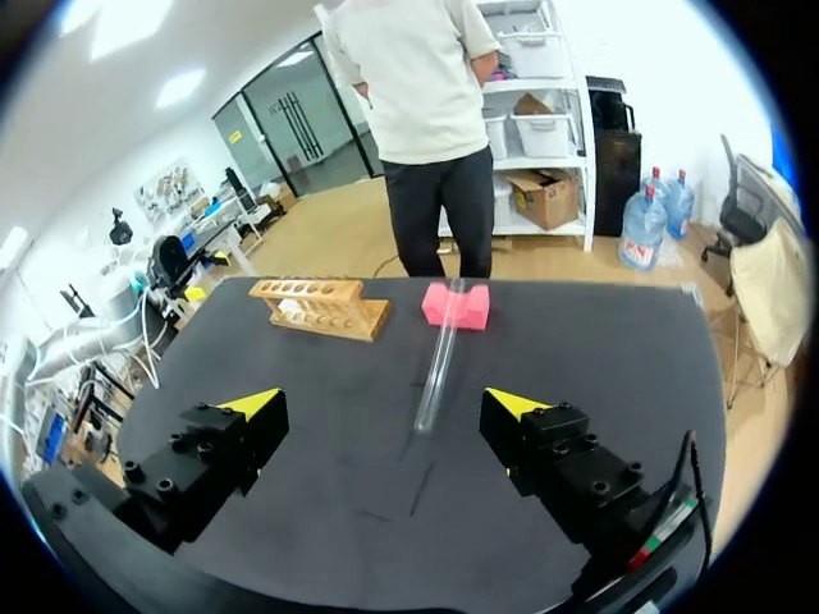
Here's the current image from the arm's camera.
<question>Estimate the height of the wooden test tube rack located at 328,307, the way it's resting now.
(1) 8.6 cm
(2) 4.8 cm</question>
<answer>1</answer>
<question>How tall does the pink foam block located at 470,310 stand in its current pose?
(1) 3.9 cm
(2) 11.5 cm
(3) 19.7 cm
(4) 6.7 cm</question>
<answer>1</answer>
